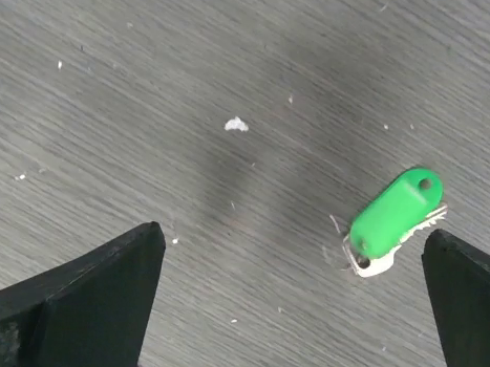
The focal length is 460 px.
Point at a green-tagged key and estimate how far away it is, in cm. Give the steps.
Pixel: (405, 210)
Endpoints: (350, 261), (440, 179)
Apparent span = √((440 − 350)² + (261 − 179)²) = 122 px
Physical span ≈ 5.7 cm
Depth = focal length × physical span / apparent span = 460 × 5.7 / 122 = 21.5 cm
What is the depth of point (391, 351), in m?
0.229
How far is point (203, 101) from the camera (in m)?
0.204
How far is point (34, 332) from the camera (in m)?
0.079
